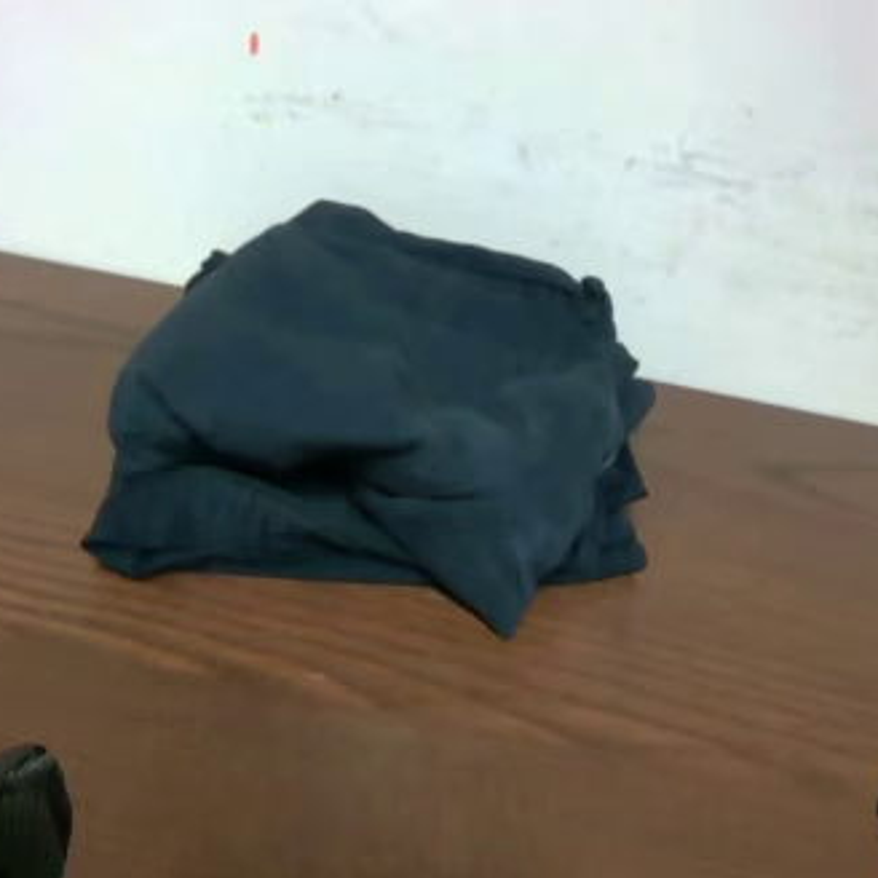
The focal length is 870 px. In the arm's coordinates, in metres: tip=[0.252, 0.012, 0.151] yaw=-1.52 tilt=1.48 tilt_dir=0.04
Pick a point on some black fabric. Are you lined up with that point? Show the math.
Black fabric: at (381, 400)
Spot straight below the gripper: below the picture
Offset right in the picture: about -0.024 m
Offset up in the picture: about 0.249 m
Picture right, in the arm's axes = (cos(yaw), sin(yaw)) = (cos(-1.52), sin(-1.52)) = (0.051, -0.999)
Picture up, in the arm's axes = (-sin(yaw), cos(yaw)) = (0.999, 0.051)
Move = offset right * picture right + offset up * picture up = -0.024 * (0.051, -0.999) + 0.249 * (0.999, 0.051) = (0.248, 0.037) m
Target = tip + move = (0.252, 0.012) + (0.248, 0.037) = (0.500, 0.049) m
Length of the move = sqrt(0.248^2 + 0.037^2) = 0.251 m
Lined up (within 0.02 m)? 0.251 >= 0.02, so no
